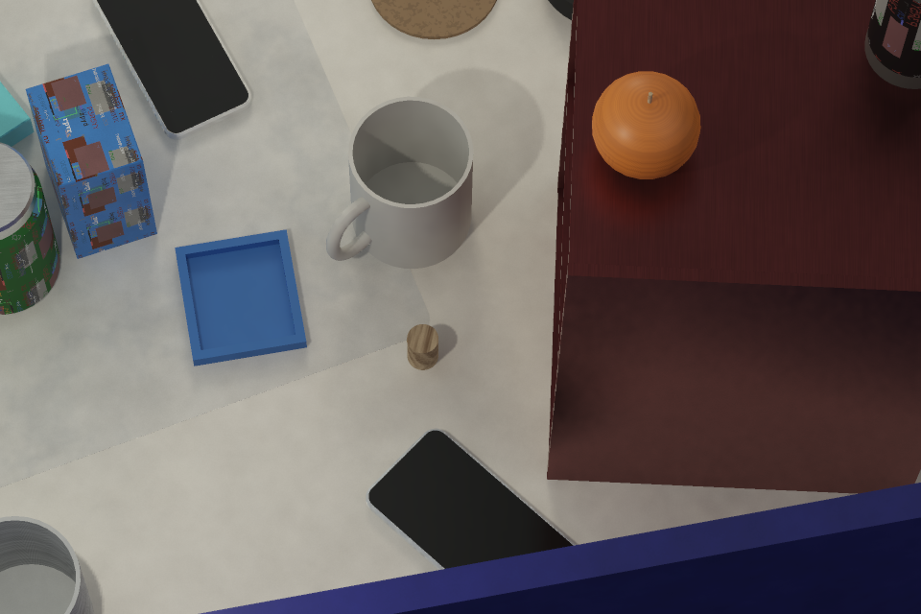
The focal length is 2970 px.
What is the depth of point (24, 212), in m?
2.025
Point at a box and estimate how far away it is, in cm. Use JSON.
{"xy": [92, 160], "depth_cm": 205.4}
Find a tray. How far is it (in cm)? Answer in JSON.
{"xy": [240, 297], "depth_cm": 214.1}
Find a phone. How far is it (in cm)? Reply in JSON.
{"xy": [457, 507], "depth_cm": 207.2}
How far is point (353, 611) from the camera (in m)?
1.613
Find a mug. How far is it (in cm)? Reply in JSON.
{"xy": [407, 172], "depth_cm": 218.2}
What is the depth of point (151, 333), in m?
2.132
